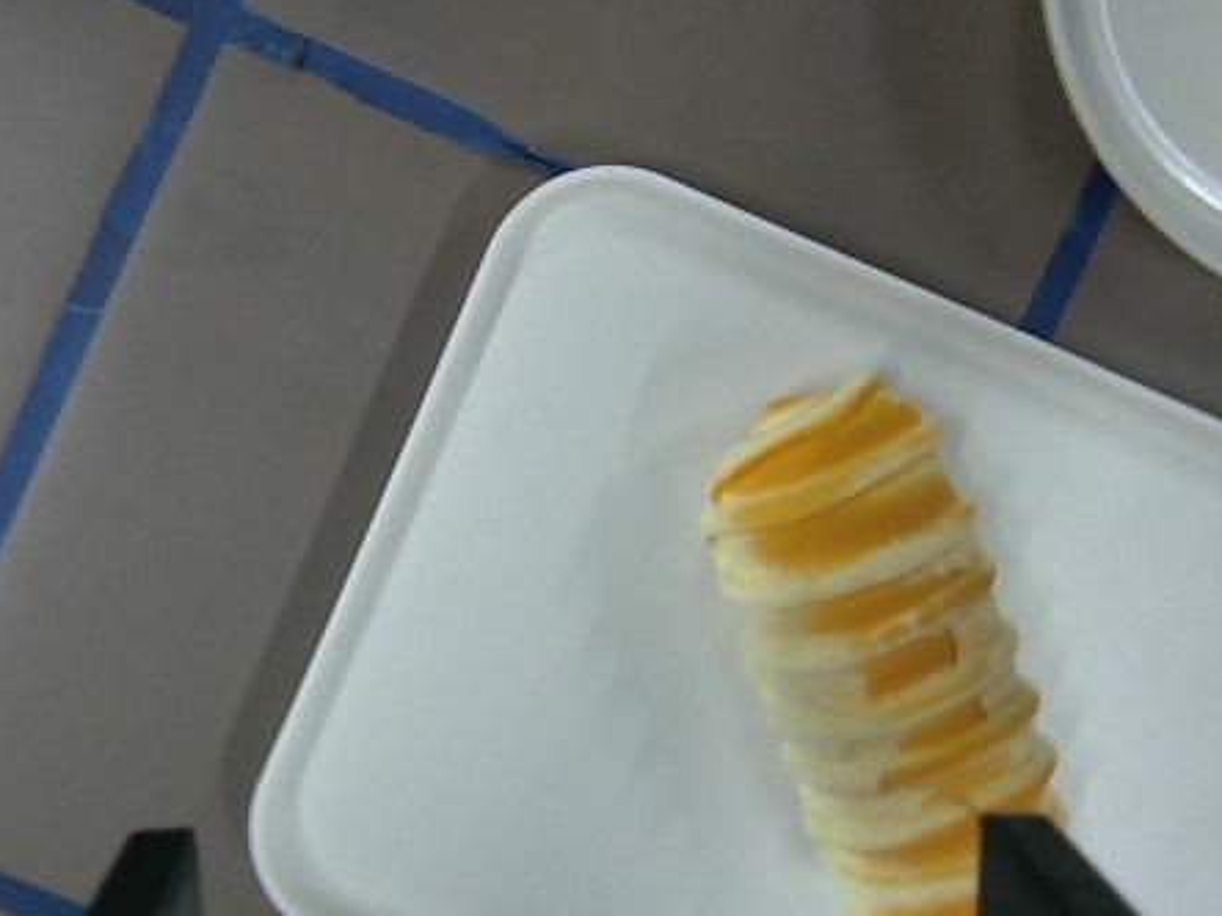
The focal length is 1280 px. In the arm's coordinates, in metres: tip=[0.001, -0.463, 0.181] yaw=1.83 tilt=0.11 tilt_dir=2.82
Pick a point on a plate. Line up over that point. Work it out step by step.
Plate: at (525, 801)
Spot straight below the gripper: (491, 587)
Offset right in the image ~ 0.008 m
Offset up in the image ~ -0.060 m
Image right, in the arm's axes = (cos(yaw), sin(yaw)) = (cos(1.83), sin(1.83)) = (-0.256, 0.967)
Image up, in the arm's axes = (-sin(yaw), cos(yaw)) = (-0.967, -0.256)
Move = offset right * image right + offset up * image up = 0.008 * (-0.256, 0.967) + (-0.060) * (-0.967, -0.256) = (0.056, 0.023) m
Goal = tip + move = (0.001, -0.463) + (0.056, 0.023) = (0.057, -0.440) m
Length of the move = sqrt(0.056**2 + 0.023**2) = 0.061 m
Lined up already (within 0.02 m)? 0.061 >= 0.02, so no
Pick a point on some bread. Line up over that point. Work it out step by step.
Bread: at (881, 649)
Spot straight below the gripper: (491, 587)
Offset right in the image ~ 0.091 m
Offset up in the image ~ -0.011 m
Image right, in the arm's axes = (cos(yaw), sin(yaw)) = (cos(1.83), sin(1.83)) = (-0.256, 0.967)
Image up, in the arm's axes = (-sin(yaw), cos(yaw)) = (-0.967, -0.256)
Move = offset right * image right + offset up * image up = 0.091 * (-0.256, 0.967) + (-0.011) * (-0.967, -0.256) = (-0.013, 0.091) m
Goal = tip + move = (0.001, -0.463) + (-0.013, 0.091) = (-0.012, -0.372) m
Length of the move = sqrt((-0.013)**2 + 0.091**2) = 0.092 m
Lined up already (within 0.02 m)? 0.092 >= 0.02, so no
